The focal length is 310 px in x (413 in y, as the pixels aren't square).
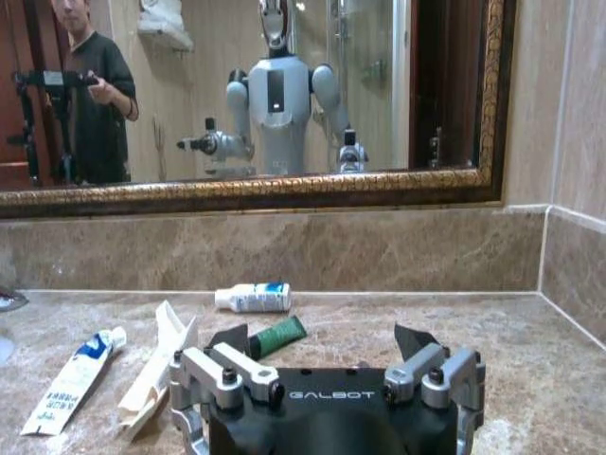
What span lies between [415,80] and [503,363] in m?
1.385

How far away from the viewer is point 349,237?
60.0 cm

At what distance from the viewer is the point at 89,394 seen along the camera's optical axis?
1.330ft

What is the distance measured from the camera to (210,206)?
0.627 m

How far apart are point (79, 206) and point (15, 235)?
0.605 ft

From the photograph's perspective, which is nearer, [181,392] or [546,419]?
[181,392]

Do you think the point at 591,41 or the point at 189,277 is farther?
the point at 189,277

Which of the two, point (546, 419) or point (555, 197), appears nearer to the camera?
point (546, 419)

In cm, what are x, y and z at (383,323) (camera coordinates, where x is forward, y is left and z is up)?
(51.6, -13.2, -11.3)

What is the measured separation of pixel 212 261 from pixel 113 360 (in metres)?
0.228

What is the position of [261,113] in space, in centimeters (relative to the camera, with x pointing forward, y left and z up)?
(139.9, 20.0, 41.2)

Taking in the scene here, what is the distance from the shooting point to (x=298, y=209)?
1.991 feet

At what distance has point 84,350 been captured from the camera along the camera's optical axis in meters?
0.429

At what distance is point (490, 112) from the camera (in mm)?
525

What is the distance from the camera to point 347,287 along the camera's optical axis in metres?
0.616

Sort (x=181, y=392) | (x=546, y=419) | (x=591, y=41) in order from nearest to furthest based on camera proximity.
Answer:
(x=181, y=392)
(x=546, y=419)
(x=591, y=41)

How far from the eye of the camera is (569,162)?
508mm

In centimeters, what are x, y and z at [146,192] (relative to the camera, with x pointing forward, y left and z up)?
(62.4, 32.6, 6.2)

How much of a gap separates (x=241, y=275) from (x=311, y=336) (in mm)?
213

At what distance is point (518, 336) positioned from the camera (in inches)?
18.19

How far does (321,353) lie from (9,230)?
753mm

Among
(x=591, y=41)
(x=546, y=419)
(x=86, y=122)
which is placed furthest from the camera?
(x=86, y=122)

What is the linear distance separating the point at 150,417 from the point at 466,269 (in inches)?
21.47
